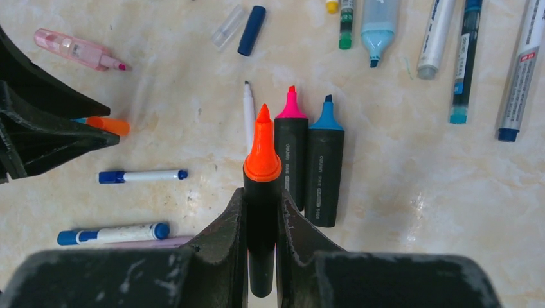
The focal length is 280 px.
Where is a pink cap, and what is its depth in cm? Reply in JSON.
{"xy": [290, 112], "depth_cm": 21.8}
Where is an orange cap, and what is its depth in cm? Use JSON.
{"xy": [116, 126], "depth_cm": 28.0}
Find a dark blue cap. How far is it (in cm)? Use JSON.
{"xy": [252, 29], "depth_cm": 23.8}
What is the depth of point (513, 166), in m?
0.179
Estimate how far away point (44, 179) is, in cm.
33.7
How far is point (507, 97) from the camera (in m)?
0.177
